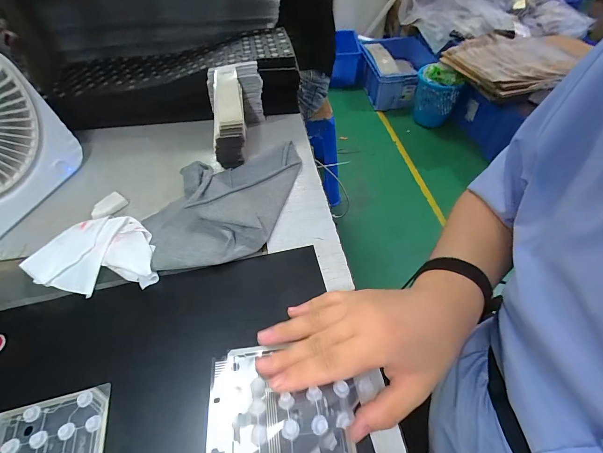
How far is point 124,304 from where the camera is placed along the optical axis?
283 mm

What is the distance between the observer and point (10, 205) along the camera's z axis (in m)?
0.34

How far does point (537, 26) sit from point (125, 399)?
285.6 centimetres

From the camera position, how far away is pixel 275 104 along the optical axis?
46.3 cm

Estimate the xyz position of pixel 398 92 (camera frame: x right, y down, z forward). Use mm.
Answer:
(787, -1087, 2395)

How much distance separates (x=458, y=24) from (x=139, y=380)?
2.87 meters

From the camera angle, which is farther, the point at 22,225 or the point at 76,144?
the point at 76,144

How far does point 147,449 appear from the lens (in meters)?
0.22

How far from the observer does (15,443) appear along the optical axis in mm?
218

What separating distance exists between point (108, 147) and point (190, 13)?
0.28m

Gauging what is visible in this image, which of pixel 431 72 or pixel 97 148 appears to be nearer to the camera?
pixel 97 148

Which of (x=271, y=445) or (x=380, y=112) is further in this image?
(x=380, y=112)

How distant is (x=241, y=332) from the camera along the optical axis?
0.28 metres

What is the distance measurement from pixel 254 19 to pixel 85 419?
0.62 m

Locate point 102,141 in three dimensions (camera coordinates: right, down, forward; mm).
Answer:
(-306, -130, 453)

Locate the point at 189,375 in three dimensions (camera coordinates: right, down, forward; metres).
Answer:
(-0.096, 0.127, 0.253)

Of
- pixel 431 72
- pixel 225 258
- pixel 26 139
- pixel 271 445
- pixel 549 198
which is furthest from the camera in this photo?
pixel 431 72

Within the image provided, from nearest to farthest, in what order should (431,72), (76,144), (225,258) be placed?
1. (225,258)
2. (76,144)
3. (431,72)

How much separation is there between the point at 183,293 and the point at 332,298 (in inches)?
5.81

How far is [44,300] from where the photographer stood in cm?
28.8

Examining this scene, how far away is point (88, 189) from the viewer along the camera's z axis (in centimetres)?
39.9

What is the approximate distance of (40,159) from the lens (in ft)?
1.16

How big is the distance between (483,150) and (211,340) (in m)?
2.12
